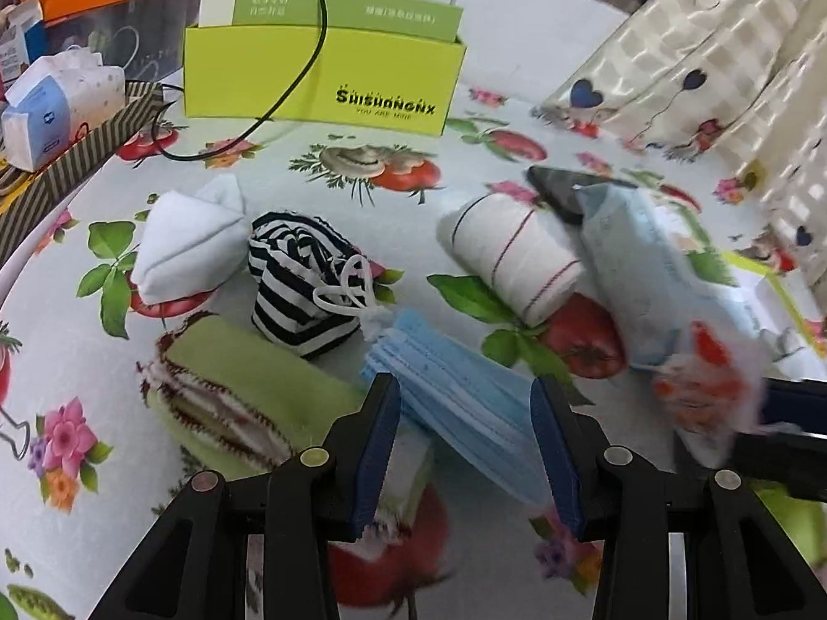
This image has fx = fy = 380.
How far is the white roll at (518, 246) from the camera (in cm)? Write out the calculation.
Actual span ≈ 4.5 cm
Edge pixels: (484, 282), (541, 223)
Span in the image = sqrt((541 - 484)^2 + (282 - 223)^2) = 82 px
Distance from the camera = focal length * actual span / span in the image = 380 * 4.5 / 82 = 20.9 cm
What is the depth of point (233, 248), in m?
0.154
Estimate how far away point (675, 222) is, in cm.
21.8
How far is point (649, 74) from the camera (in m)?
0.428
